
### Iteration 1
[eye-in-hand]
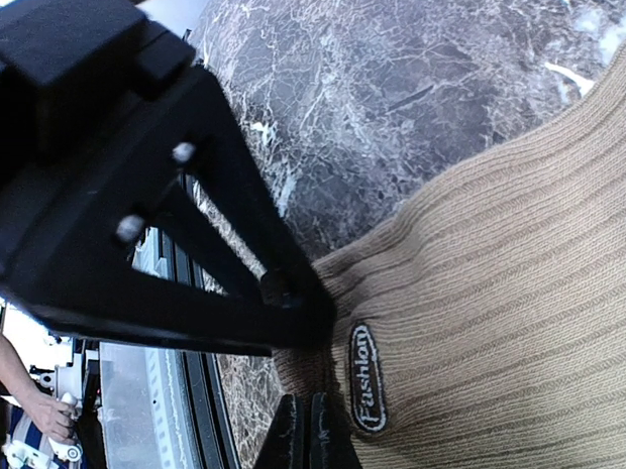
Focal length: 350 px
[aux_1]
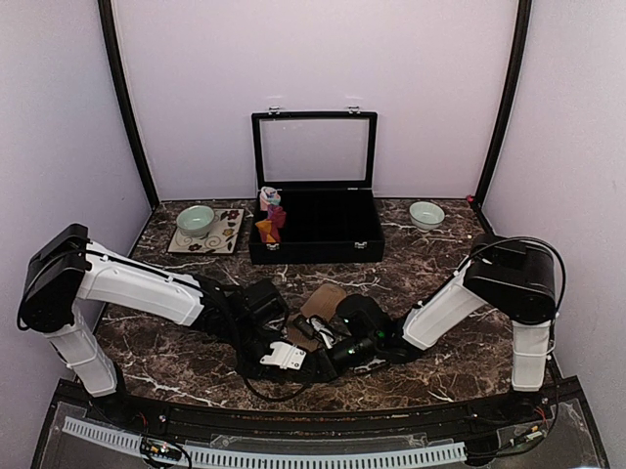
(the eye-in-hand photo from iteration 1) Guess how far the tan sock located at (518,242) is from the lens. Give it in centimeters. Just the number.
6.4

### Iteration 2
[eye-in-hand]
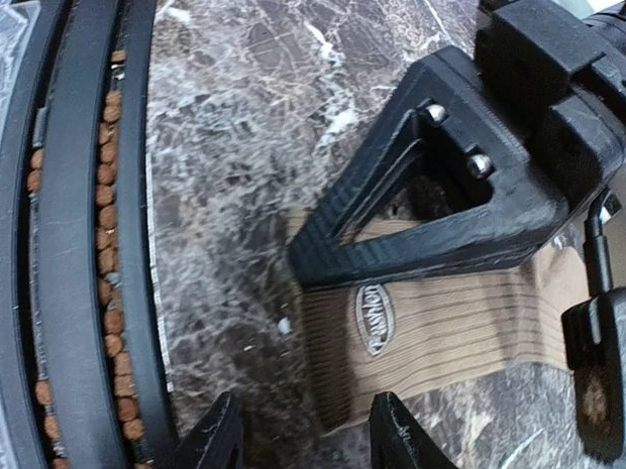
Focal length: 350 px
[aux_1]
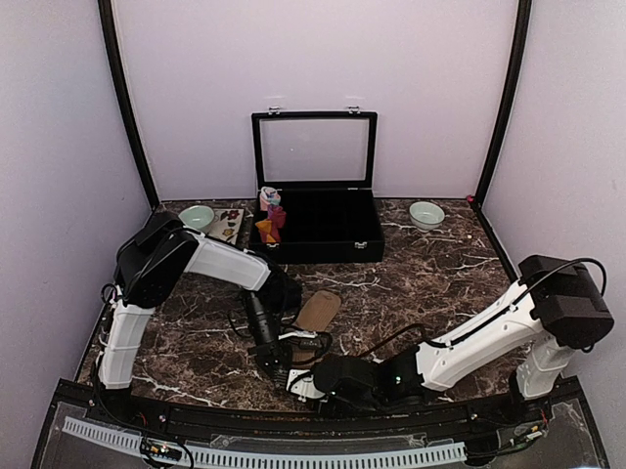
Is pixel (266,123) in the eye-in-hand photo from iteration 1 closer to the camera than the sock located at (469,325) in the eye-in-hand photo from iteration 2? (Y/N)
N
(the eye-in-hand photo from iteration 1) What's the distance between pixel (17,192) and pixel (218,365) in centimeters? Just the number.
13.6
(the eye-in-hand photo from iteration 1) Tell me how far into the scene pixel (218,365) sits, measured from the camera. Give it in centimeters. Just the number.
16.0
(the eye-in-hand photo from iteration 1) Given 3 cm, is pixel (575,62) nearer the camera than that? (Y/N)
N
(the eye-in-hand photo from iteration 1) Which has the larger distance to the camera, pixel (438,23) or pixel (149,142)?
pixel (438,23)
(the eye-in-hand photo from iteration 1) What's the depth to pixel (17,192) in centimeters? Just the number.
4.7
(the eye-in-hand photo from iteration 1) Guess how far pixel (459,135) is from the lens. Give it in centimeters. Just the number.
8.2
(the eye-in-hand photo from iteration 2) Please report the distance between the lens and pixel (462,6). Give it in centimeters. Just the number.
23.5
